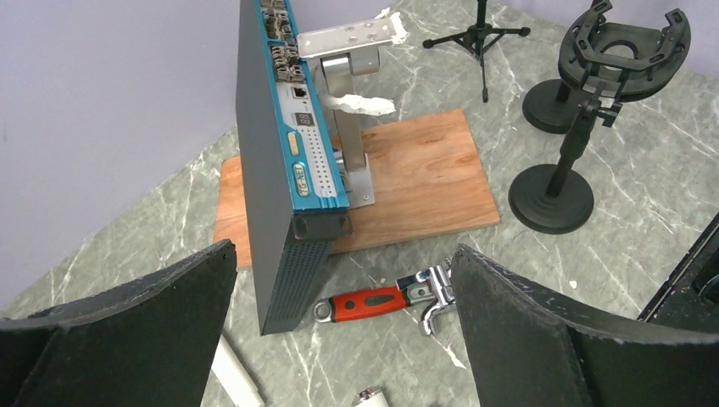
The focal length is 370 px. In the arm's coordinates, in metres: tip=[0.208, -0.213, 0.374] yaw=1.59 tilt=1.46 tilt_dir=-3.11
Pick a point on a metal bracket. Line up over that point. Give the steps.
Metal bracket: at (348, 68)
Spot straight below the gripper: (407, 377)
Gap right in the picture ≈ -0.026 m
Gap up in the picture ≈ 0.264 m
Picture right, in the arm's axes = (cos(yaw), sin(yaw)) = (cos(1.59), sin(1.59)) = (-0.019, 1.000)
Picture up, in the arm's axes = (-sin(yaw), cos(yaw)) = (-1.000, -0.019)
Move = gap right × picture right + gap up × picture up = -0.026 × (-0.019, 1.000) + 0.264 × (-1.000, -0.019) = (-0.264, -0.031) m
Goal = tip + move = (0.208, -0.213) + (-0.264, -0.031) = (-0.056, -0.244) m
Distance to move = √((-0.264)² + (-0.031)²) = 0.266 m
Lined up already (within 0.02 m)? 0.266 ≥ 0.02, so no
